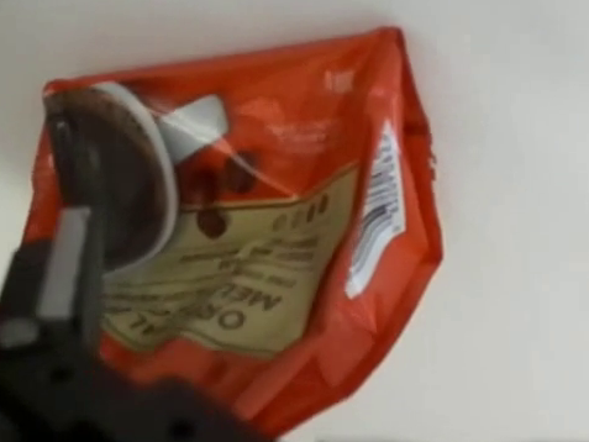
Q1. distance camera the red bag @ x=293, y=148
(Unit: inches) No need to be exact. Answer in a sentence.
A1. Looking through the camera, the red bag @ x=293, y=148 is about 9 inches away.

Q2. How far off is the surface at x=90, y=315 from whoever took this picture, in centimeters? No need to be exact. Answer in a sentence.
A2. The distance from the camera to the surface at x=90, y=315 is 13 centimeters.

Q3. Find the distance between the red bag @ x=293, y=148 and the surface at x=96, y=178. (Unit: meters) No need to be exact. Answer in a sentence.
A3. Going straight from the red bag @ x=293, y=148 to the surface at x=96, y=178 covers 0.05 meters.

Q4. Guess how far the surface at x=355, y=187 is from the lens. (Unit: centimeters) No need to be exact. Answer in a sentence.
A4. Relative to the camera, the surface at x=355, y=187 sits at a depth of 21 centimeters.

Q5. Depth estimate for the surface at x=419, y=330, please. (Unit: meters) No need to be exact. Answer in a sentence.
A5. The surface at x=419, y=330 lies at roughly 0.32 meters from the camera.

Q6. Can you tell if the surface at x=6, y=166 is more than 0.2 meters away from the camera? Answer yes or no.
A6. Yes.

